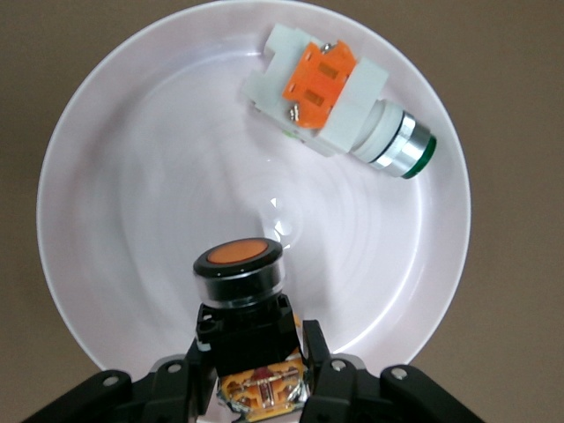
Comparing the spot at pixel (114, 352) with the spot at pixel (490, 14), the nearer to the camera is the spot at pixel (114, 352).
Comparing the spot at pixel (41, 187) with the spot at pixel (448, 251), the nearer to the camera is the spot at pixel (41, 187).
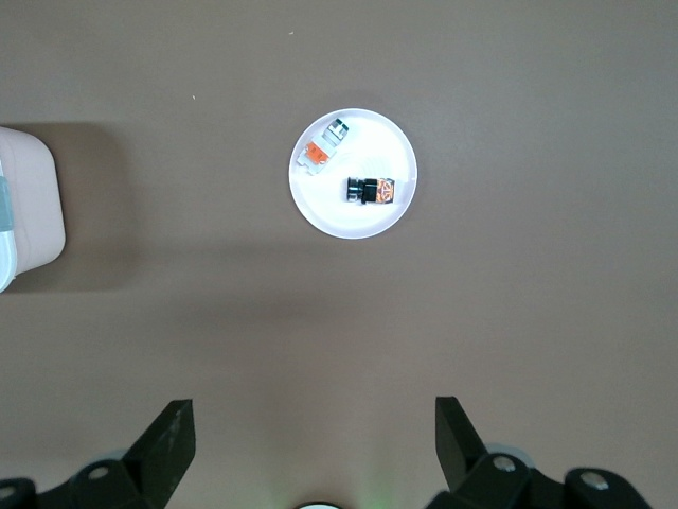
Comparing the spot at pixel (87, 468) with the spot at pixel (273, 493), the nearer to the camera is the spot at pixel (87, 468).
